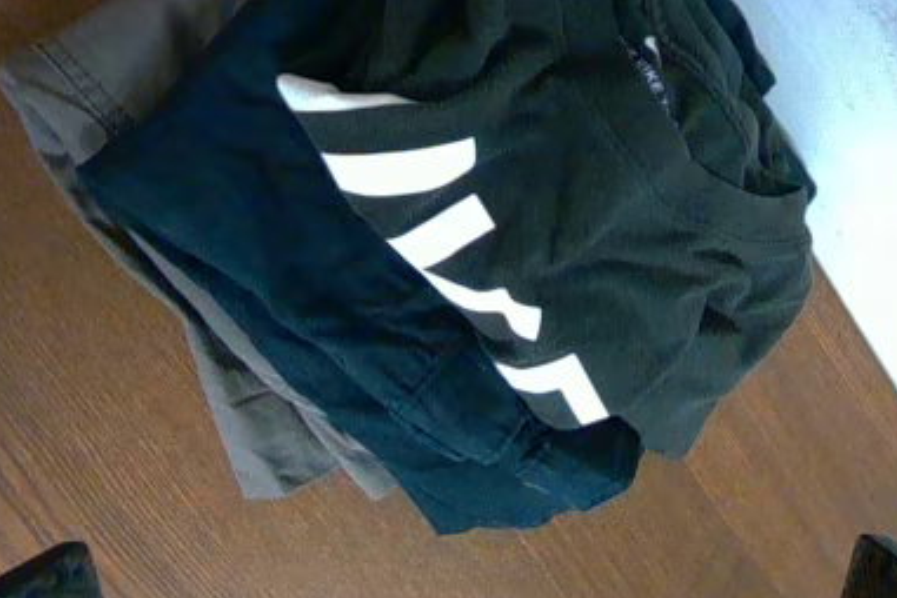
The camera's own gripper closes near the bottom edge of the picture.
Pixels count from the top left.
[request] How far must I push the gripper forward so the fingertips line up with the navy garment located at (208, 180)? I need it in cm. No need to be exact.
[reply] Around 20 centimeters
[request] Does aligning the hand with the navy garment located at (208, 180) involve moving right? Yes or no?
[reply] No
